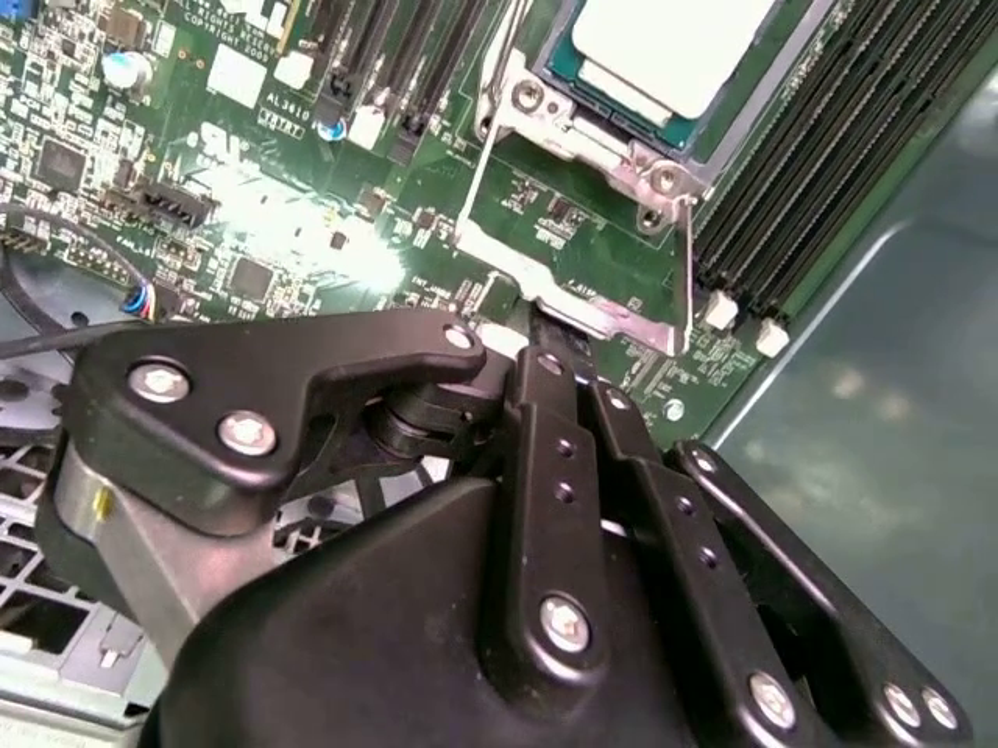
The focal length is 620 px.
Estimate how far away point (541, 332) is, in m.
0.140
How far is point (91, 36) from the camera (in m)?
0.160
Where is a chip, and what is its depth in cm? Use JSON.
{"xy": [60, 167], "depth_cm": 17.4}
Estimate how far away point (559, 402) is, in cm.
11.0
